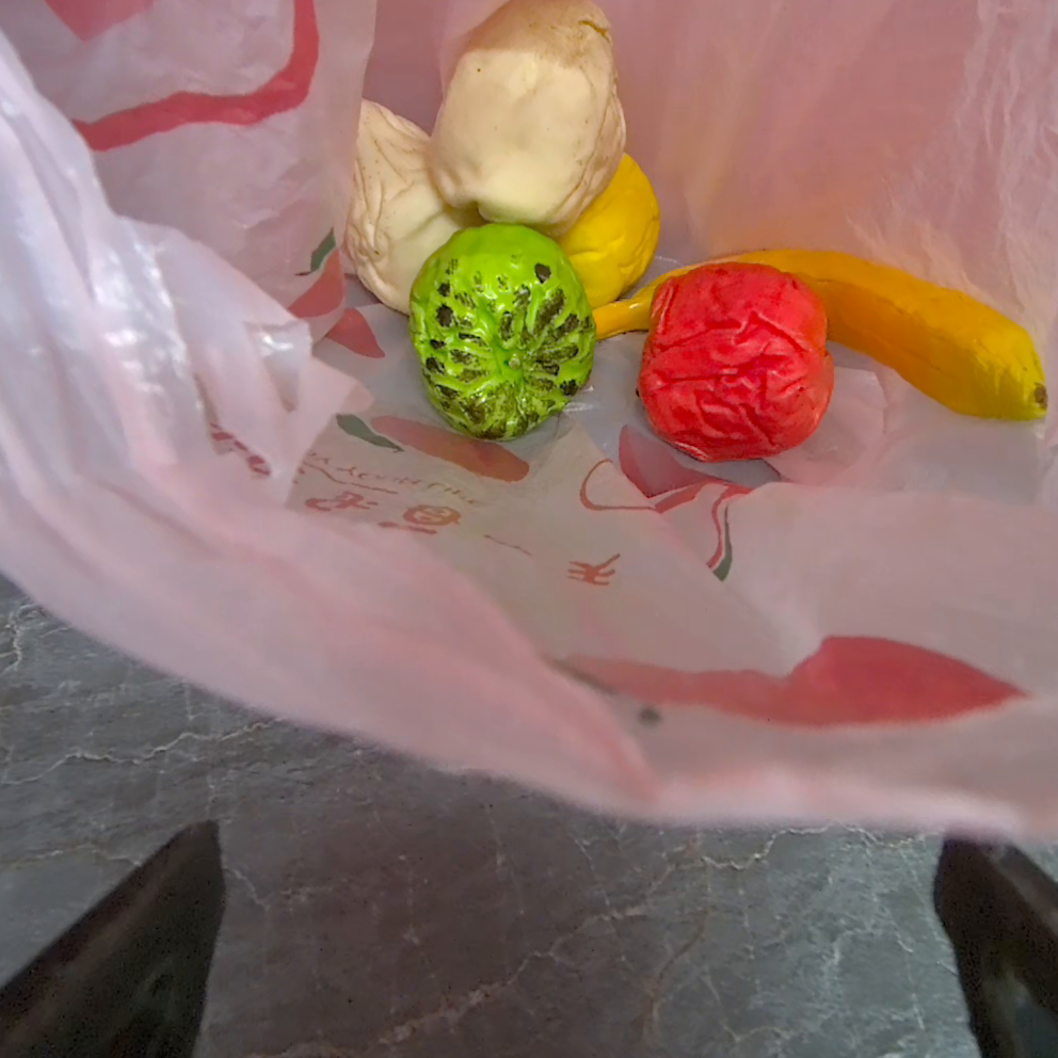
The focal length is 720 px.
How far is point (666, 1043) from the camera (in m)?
0.16
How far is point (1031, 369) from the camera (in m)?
0.19
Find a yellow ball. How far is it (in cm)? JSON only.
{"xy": [612, 238], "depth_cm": 31.0}
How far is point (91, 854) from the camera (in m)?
0.17
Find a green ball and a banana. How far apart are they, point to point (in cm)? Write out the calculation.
Green ball: at (498, 301), depth ≈ 25.0 cm
Banana: at (911, 323), depth ≈ 22.6 cm
Gap in the image plane ≈ 13.2 cm
Depth gap = 25.0 - 22.6 = 2.4 cm
Straight-line distance = √(gap in the image plane² + depth gap²) = √(13.2² + 2.4²) = 13.4 cm
